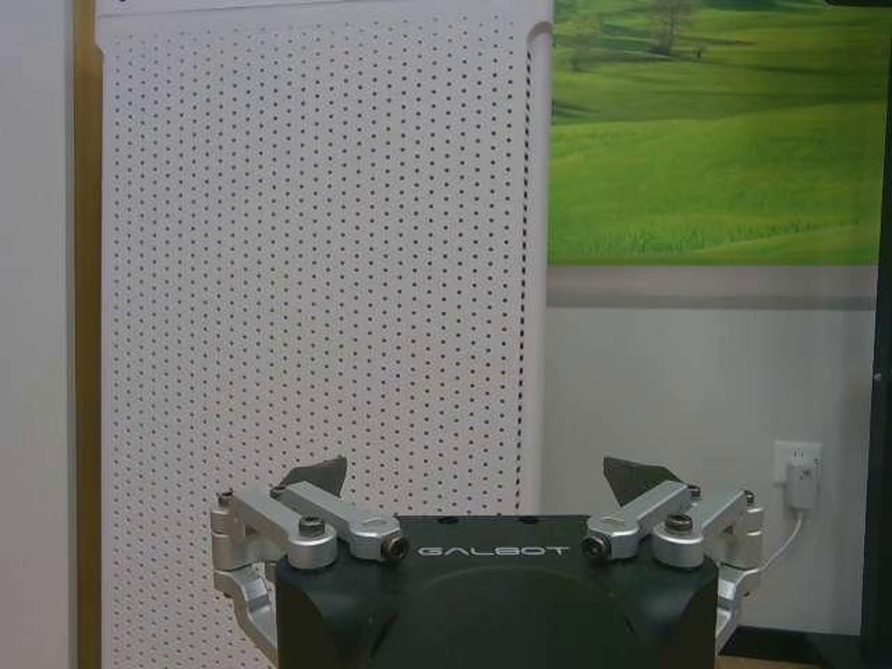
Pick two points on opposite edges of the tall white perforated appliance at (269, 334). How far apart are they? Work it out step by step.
Real size: about 53.6 cm
Edges: (103, 334), (540, 334)
Size in the image = 540 - 103 = 437 px
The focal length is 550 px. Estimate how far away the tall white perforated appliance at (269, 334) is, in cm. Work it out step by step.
Depth = focal length * real size / size in the image = 550 * 53.6 / 437 = 67.5 cm
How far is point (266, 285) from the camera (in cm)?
64.7
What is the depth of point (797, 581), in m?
1.07
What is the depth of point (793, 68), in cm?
103.5
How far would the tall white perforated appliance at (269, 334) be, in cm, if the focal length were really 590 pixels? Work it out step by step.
Depth = focal length * real size / size in the image = 590 * 53.6 / 437 = 72.4 cm
